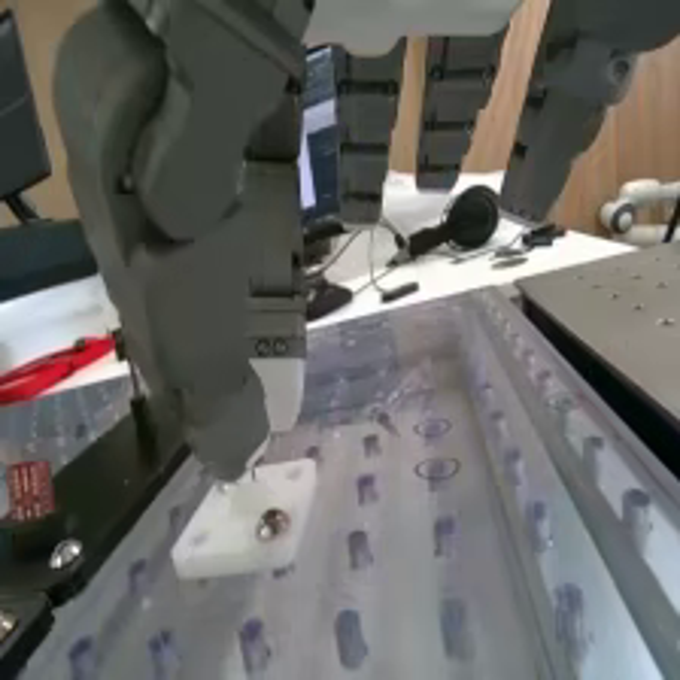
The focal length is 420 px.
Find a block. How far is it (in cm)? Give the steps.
Pixel: (253, 520)
Opposite edges: (182, 532), (311, 510)
Size in pixels = sqrt((311 - 182)^2 + (532 - 510)^2) = 131 px
Physical size: about 4.3 cm
Distance from the camera = focal length * physical size / size in pixels = 420 * 4.3 / 131 = 13.8 cm
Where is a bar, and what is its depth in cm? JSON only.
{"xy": [110, 523], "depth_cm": 15.5}
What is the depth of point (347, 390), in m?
0.23
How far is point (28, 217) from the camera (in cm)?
128.1
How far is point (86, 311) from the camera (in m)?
1.27
